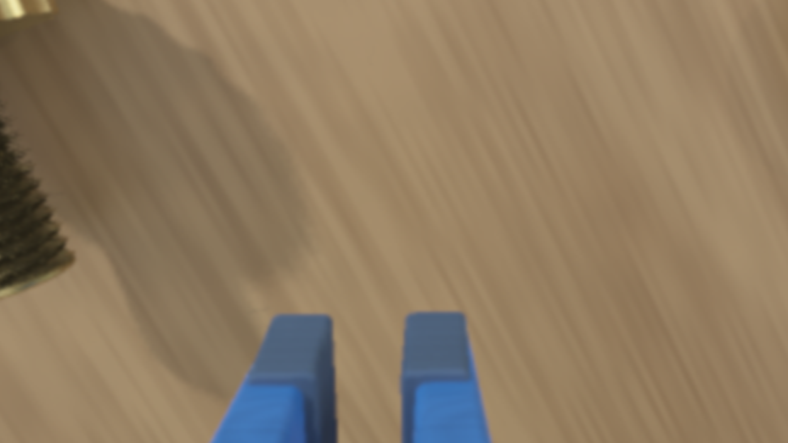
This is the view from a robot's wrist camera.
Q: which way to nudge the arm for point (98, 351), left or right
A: left
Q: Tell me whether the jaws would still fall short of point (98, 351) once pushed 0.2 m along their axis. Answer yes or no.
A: No.
